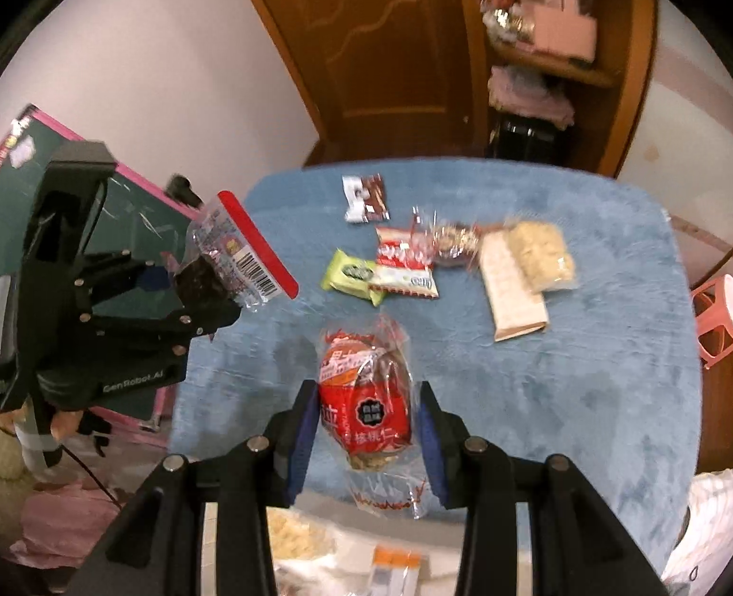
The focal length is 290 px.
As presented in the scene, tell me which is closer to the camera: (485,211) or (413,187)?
(485,211)

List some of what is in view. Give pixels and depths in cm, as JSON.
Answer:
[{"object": "green pack", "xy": [353, 275], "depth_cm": 31.7}, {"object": "red pack", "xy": [365, 404], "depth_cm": 10.2}, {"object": "red-and-white pack", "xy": [405, 266], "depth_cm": 30.2}, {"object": "brown-and-white pack", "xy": [365, 199], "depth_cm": 36.8}]

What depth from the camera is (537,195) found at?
31.3 centimetres

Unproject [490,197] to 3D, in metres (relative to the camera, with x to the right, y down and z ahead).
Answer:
(0.156, -0.128, 0.329)

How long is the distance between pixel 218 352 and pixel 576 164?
1.06 metres

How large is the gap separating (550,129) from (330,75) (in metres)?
1.04

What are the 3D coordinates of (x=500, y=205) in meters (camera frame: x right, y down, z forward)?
(0.164, -0.115, 0.320)

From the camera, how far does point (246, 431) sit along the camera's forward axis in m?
0.29

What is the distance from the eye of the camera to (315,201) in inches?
15.83

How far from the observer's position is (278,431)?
84 mm

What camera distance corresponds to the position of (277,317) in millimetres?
336

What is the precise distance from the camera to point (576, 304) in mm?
248

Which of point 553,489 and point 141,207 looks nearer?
point 553,489

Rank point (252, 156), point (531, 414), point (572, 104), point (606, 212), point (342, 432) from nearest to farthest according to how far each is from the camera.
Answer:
1. point (342, 432)
2. point (531, 414)
3. point (606, 212)
4. point (572, 104)
5. point (252, 156)

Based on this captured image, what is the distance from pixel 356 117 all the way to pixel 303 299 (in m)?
1.41

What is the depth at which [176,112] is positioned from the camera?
0.67 metres

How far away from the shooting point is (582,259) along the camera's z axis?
264 millimetres

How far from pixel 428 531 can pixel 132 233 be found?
0.72m
